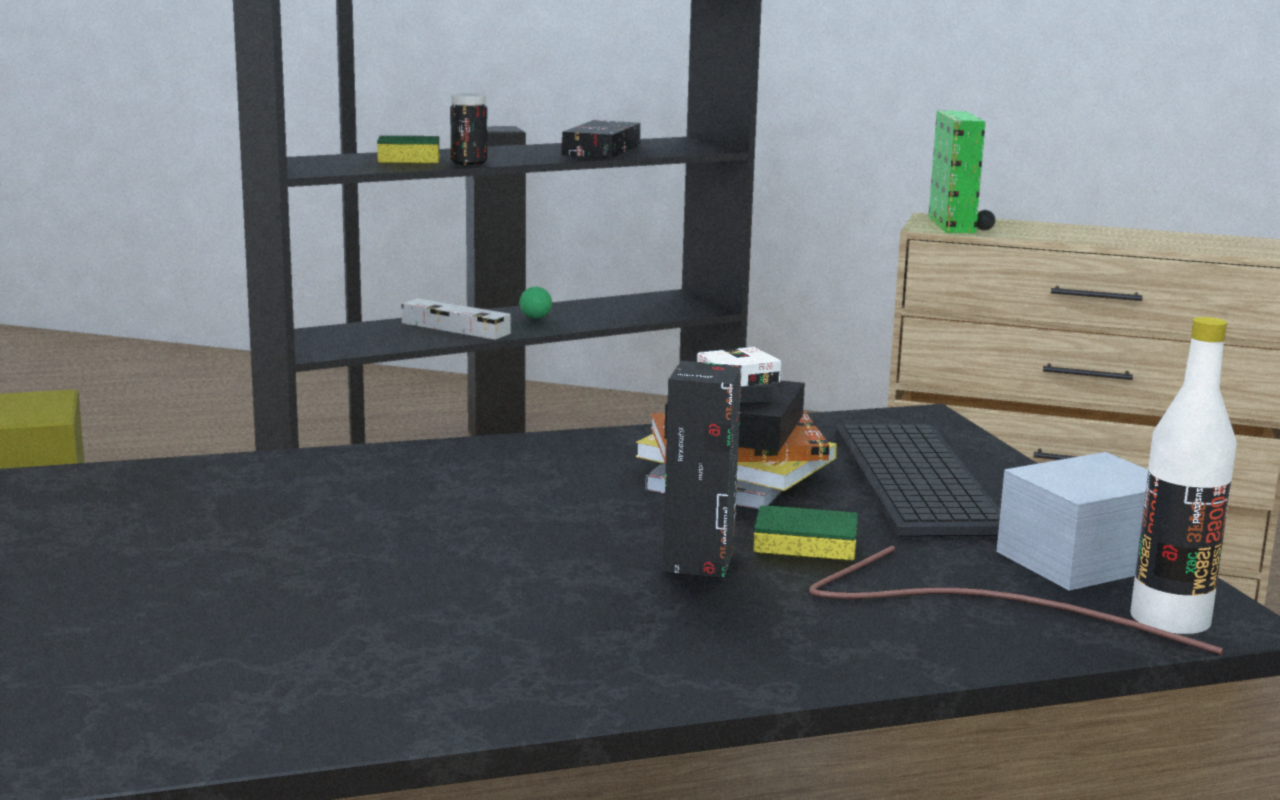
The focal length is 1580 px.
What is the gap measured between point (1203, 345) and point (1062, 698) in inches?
13.84

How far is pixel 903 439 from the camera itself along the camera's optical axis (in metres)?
2.017

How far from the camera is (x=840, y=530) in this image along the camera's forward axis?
5.504ft

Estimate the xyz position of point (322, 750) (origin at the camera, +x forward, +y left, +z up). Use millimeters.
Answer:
(1272, 256, -282)

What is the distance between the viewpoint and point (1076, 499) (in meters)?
1.596

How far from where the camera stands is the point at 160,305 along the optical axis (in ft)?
16.252

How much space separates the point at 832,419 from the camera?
7.045ft

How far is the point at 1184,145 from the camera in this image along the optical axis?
3.973 metres

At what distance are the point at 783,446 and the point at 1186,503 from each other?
1.674 feet

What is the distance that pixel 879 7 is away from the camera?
4.089 metres

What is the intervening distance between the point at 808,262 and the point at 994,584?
2.766 metres

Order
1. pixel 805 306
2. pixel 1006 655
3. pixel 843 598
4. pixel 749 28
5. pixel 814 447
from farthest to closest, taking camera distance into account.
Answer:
pixel 805 306 → pixel 749 28 → pixel 814 447 → pixel 843 598 → pixel 1006 655

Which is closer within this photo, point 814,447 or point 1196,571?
point 1196,571

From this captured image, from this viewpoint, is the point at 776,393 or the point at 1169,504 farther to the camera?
the point at 776,393

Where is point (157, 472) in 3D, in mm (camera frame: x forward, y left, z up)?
(1885, 576, -87)

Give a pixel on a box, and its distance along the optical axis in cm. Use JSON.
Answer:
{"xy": [751, 363], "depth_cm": 185.8}

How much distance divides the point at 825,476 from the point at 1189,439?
1.774 ft

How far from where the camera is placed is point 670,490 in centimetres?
160.6
